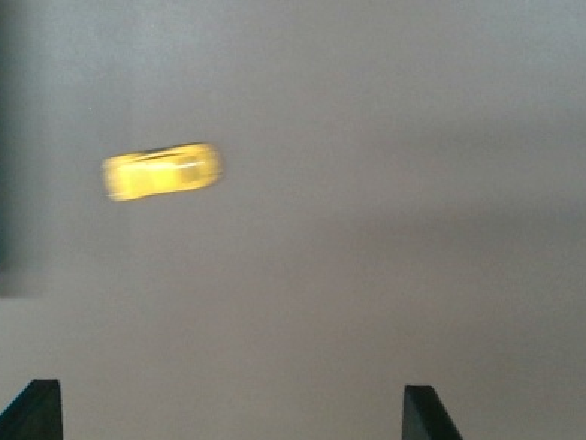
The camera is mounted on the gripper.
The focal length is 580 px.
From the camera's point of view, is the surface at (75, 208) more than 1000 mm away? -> No
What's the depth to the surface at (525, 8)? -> About 570 mm
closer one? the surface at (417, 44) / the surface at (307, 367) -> The surface at (417, 44)
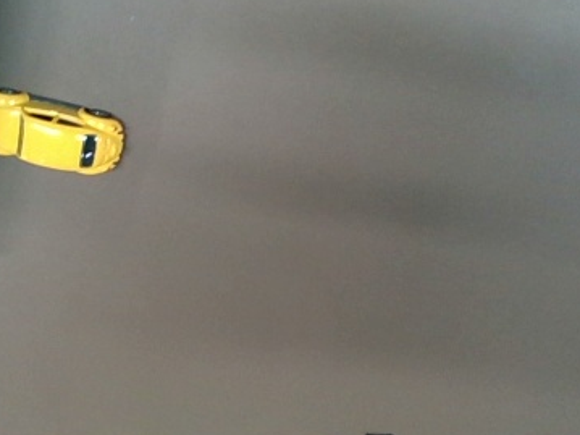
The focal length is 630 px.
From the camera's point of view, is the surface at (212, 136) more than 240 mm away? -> Yes
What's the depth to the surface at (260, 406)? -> About 584 mm
